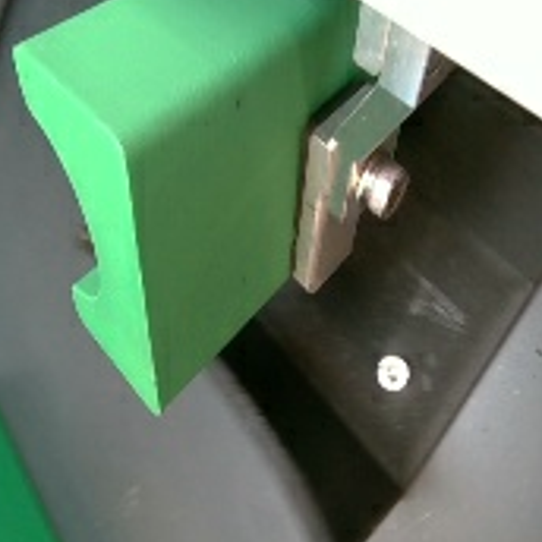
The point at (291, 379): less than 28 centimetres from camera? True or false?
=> true
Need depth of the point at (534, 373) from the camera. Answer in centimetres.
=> 17.2 centimetres
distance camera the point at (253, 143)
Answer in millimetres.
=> 107 millimetres
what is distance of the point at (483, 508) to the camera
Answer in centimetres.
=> 17.7 centimetres
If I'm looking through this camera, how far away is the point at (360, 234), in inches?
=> 7.7 inches
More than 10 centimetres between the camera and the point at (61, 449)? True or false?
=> true
